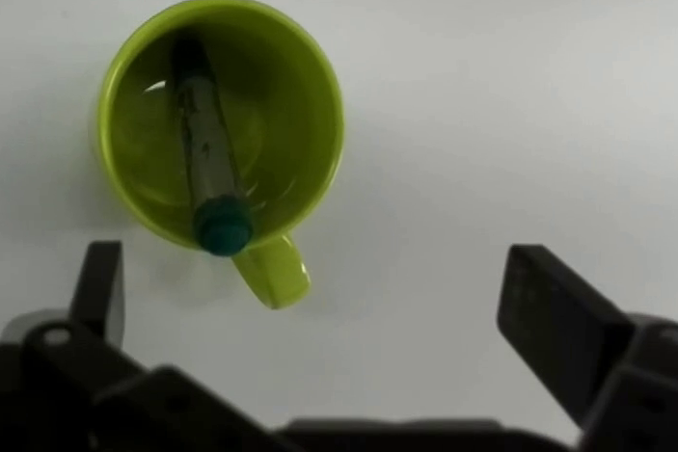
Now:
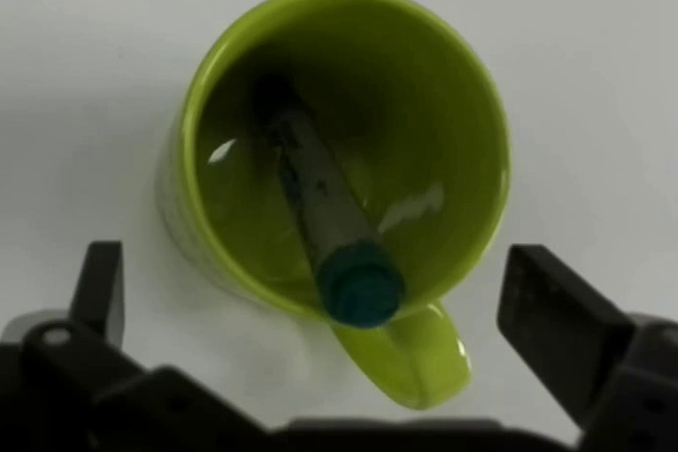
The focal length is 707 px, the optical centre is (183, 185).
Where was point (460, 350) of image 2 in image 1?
[302, 269]
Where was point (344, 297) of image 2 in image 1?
[211, 235]
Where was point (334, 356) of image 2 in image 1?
[227, 264]
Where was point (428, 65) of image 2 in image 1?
[295, 56]
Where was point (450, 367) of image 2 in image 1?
[295, 281]
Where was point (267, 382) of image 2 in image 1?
[173, 282]
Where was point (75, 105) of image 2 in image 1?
[24, 54]
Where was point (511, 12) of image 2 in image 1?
out of view
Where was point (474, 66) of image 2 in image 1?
[323, 65]
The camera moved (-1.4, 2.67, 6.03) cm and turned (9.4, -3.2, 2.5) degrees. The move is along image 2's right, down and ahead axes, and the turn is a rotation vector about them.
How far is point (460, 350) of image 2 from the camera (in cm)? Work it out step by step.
Same point in image 1: (302, 269)
Lens distortion: small
Corrected for the turn = (302, 269) rotated by (-9.4, 3.2, -2.5) degrees = (354, 385)
Shift in x = 354 − 460 = -106 px
Pixels from centre = 354 − 183 = 171 px
Depth = (focal length × move right − pixels from centre × move ahead) ÷ shift = (707 × (-1.4) − 171 × 6.03) ÷ (-106) = (-989.8 − 1031.13) ÷ (-106) = -2020.93 ÷ (-106) = 19.1 cm
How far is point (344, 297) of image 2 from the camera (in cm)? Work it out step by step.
Same point in image 1: (211, 235)
Lens distortion: small
Corrected for the turn = (211, 235) rotated by (-9.4, 3.2, -2.5) degrees = (257, 352)
Shift in x = 257 − 344 = -87 px
Pixels from centre = 257 − 183 = 74 px
Depth = (focal length × move right − pixels from centre × move ahead) ÷ shift = (707 × (-1.4) − 74 × 6.03) ÷ (-87) = (-989.8 − 446.22) ÷ (-87) = -1436.02 ÷ (-87) = 16.5 cm
